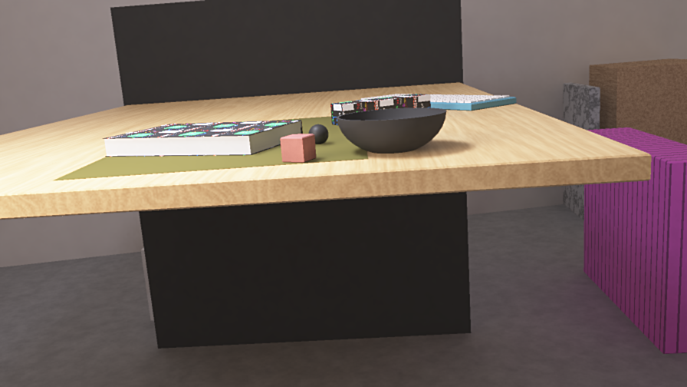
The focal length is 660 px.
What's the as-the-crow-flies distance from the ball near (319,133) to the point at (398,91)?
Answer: 102.9 centimetres.
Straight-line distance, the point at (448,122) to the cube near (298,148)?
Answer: 38.4 centimetres.
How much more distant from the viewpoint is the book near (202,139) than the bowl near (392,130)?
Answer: 13.4 centimetres.
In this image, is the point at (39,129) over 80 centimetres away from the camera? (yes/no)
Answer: Yes.
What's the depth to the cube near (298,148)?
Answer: 78.4 centimetres.
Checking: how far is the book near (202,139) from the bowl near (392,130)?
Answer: 28.4 centimetres.
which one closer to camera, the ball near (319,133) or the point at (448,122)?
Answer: The ball near (319,133).
